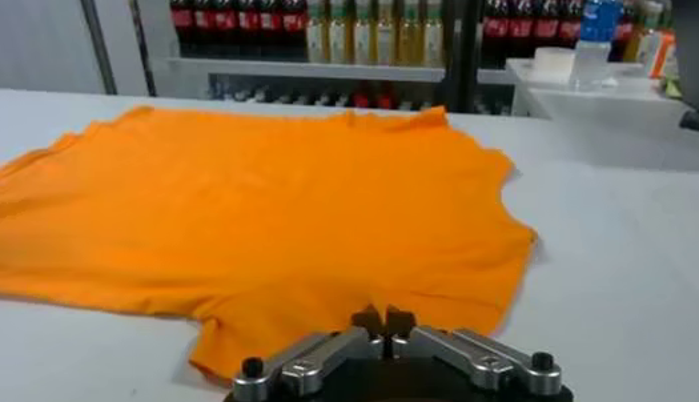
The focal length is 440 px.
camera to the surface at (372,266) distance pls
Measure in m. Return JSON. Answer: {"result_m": 0.33}
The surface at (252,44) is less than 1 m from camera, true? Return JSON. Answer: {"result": false}
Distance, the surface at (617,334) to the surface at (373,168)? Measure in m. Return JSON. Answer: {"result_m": 0.30}
